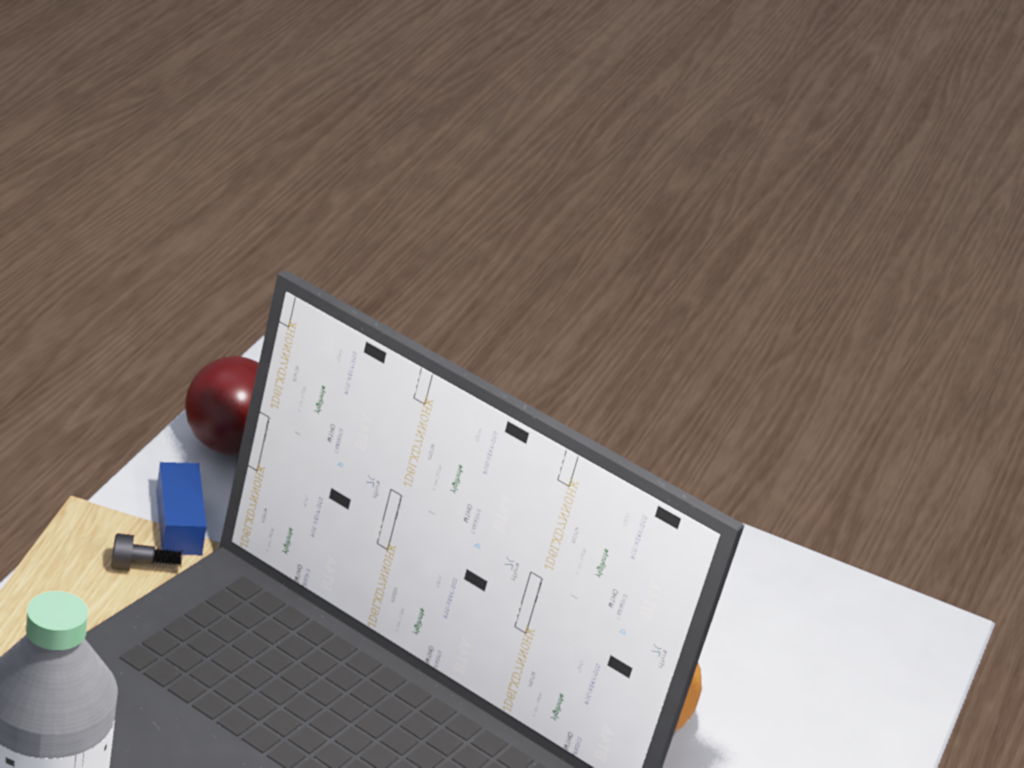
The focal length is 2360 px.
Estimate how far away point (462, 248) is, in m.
3.09
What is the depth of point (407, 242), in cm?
308.2
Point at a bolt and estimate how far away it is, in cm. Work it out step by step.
Location: (140, 553)
Opposite edges: (113, 550), (181, 558)
Span in the image = √((181 − 113)² + (558 − 550)²) = 68 px
Physical span ≈ 4.2 cm
Depth = focal length × physical span ÷ span in the image = 2360 × 4.2 ÷ 68 = 145.8 cm
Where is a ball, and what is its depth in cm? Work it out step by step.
Location: (221, 402)
Opposite edges: (207, 447), (226, 357)
Span in the image = √((226 − 207)² + (447 − 357)²) = 92 px
Physical span ≈ 6.1 cm
Depth = focal length × physical span ÷ span in the image = 2360 × 6.1 ÷ 92 = 156.5 cm
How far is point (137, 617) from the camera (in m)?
1.42
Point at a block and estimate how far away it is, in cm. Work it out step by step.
Location: (181, 507)
Opposite edges: (158, 511), (203, 506)
Span in the image = √((203 − 158)² + (511 − 506)²) = 45 px
Physical span ≈ 2.9 cm
Depth = focal length × physical span ÷ span in the image = 2360 × 2.9 ÷ 45 = 152.1 cm
